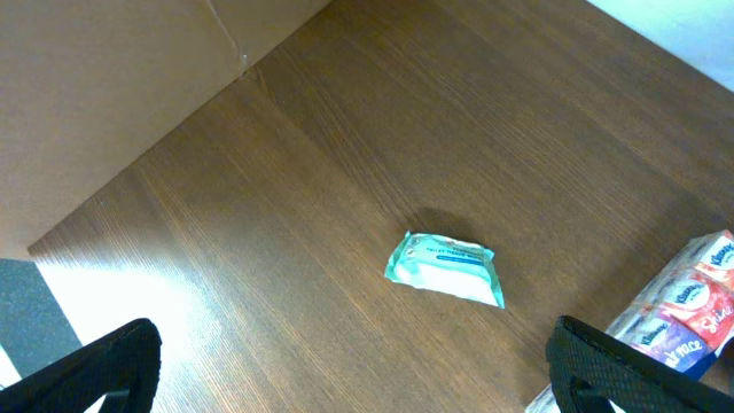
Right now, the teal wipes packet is thirty-one centimetres from the gripper tips.
